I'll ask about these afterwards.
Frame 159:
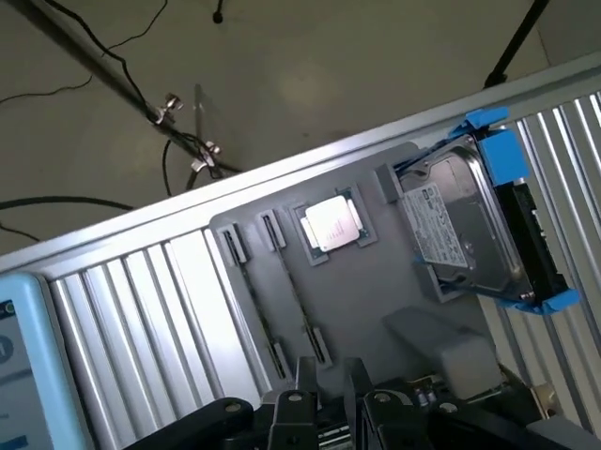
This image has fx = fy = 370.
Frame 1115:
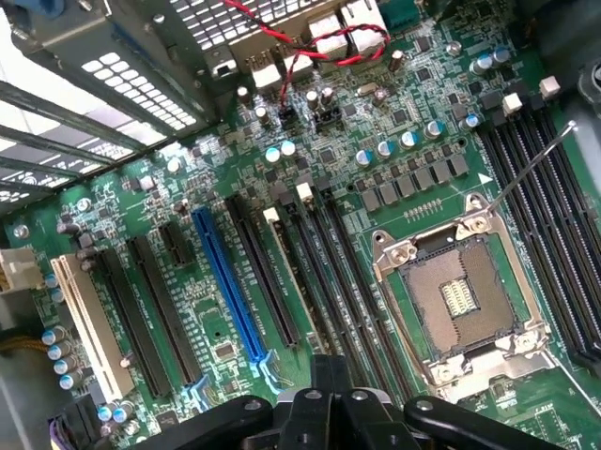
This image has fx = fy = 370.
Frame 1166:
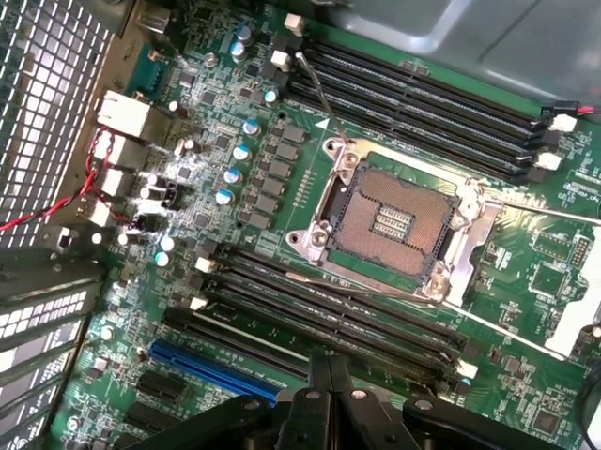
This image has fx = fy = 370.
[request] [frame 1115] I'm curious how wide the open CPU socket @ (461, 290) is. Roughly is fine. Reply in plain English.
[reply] The real width of the open CPU socket @ (461, 290) is roughly 8 centimeters.
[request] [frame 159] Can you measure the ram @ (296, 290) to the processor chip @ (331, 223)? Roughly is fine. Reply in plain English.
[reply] The Euclidean distance from the ram @ (296, 290) to the processor chip @ (331, 223) measures 7 centimeters.
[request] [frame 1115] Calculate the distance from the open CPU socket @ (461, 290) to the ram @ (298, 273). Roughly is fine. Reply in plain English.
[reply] The 3D distance between the open CPU socket @ (461, 290) and the ram @ (298, 273) comes to 9 centimeters.
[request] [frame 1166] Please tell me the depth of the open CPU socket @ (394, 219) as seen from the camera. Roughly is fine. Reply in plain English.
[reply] From the lens, the open CPU socket @ (394, 219) is about 21 centimeters away.
